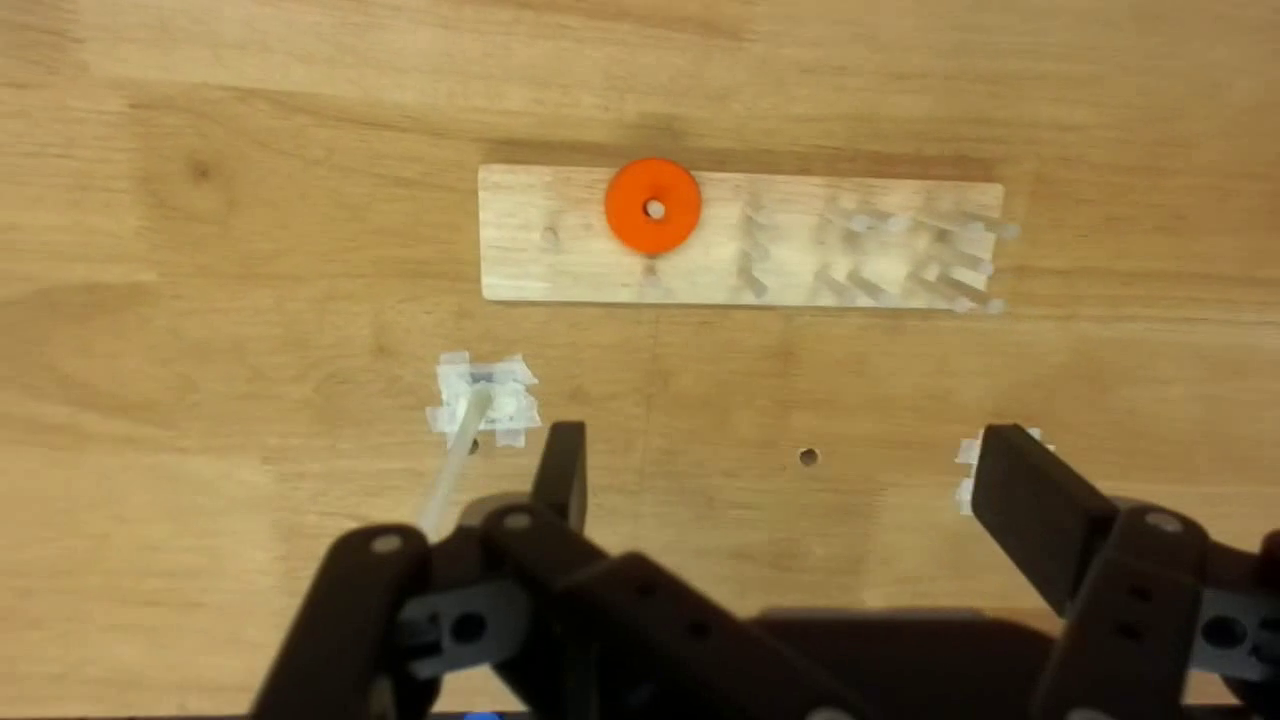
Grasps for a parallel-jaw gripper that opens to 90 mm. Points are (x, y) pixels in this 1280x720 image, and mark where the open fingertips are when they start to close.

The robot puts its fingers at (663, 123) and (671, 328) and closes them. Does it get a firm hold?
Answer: Yes

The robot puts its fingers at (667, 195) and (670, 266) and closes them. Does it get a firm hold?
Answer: No

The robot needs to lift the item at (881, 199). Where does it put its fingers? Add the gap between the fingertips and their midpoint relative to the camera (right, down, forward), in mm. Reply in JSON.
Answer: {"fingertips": [[662, 134], [675, 320]], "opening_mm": 77, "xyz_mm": [11, -55, 304]}

